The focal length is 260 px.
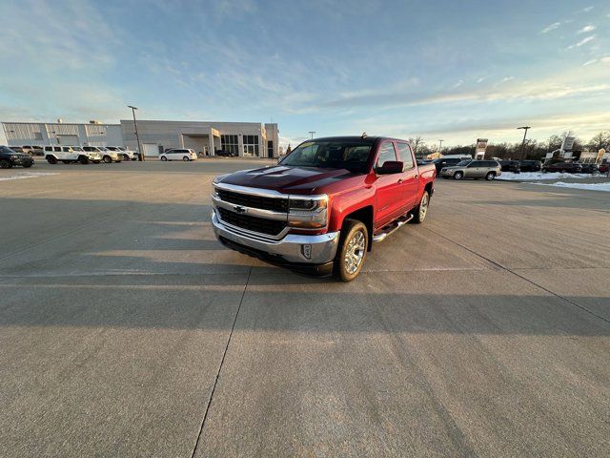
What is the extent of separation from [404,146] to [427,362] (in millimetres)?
4375

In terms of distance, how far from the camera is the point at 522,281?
3711 millimetres

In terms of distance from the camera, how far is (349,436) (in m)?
1.64

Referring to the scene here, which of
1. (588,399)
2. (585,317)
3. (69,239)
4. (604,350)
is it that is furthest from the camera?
(69,239)

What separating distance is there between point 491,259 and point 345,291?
2.95 m

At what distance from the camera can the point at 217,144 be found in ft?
210

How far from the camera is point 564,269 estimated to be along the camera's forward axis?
163 inches

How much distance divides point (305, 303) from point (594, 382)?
97.8 inches

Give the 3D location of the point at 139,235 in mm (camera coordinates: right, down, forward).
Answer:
(-3377, 127, 5387)

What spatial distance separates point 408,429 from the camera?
1.68m

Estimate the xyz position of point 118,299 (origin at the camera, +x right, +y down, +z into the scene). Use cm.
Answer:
(-216, 81, 306)

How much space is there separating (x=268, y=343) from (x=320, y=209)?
1.44 m

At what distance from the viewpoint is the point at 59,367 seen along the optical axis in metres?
2.10

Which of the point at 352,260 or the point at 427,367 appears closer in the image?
the point at 427,367

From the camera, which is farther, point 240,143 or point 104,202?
point 240,143

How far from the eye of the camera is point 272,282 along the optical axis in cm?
351

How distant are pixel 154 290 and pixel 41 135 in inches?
3737

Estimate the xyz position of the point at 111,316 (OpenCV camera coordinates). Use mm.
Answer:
(-2026, 911, 2756)

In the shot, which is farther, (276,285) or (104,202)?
(104,202)

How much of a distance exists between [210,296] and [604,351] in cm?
395

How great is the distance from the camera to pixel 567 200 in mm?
11516

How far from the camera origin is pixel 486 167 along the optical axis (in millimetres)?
22391

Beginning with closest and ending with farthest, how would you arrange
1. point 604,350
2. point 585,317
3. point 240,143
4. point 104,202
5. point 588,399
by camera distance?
point 588,399
point 604,350
point 585,317
point 104,202
point 240,143
